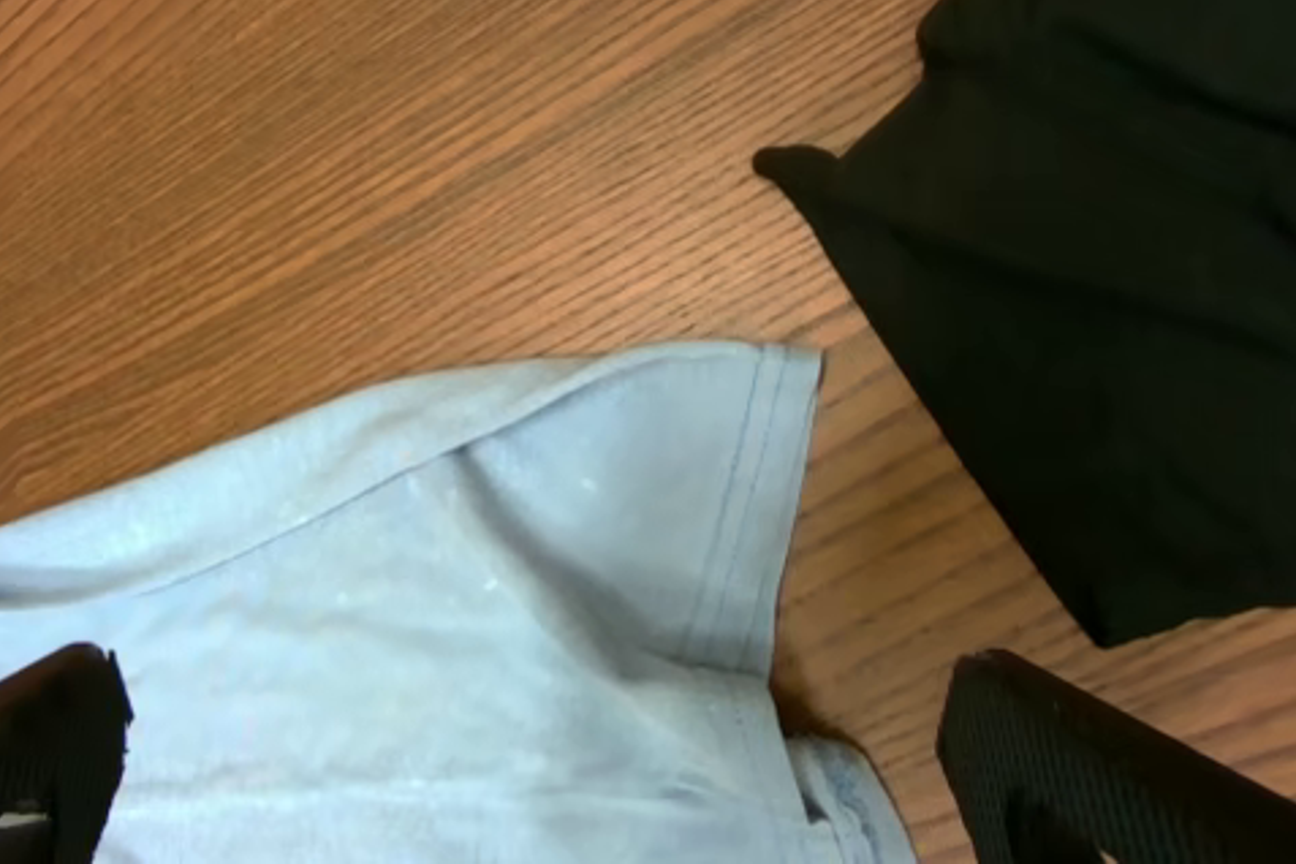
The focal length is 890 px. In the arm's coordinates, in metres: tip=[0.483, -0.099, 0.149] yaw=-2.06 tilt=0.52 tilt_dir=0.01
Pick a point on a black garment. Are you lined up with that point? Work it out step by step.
Black garment: pixel (1112, 221)
Going straight down, the gripper lands at: (680, 510)
Offset right in the image ≈ 0.103 m
Offset up in the image ≈ 0.074 m
Image right, in the arm's axes = (cos(yaw), sin(yaw)) = (cos(-2.06), sin(-2.06)) = (-0.470, -0.883)
Image up, in the arm's axes = (-sin(yaw), cos(yaw)) = (0.883, -0.470)
Move = offset right · image right + offset up · image up = 0.103 · (-0.470, -0.883) + 0.074 · (0.883, -0.470) = (0.017, -0.126) m
Goal = tip + move = (0.483, -0.099) + (0.017, -0.126) = (0.500, -0.225) m
Distance to move = √(0.017² + (-0.126)²) = 0.127 m
Lined up (within 0.02 m)? 0.127 ≥ 0.02, so no
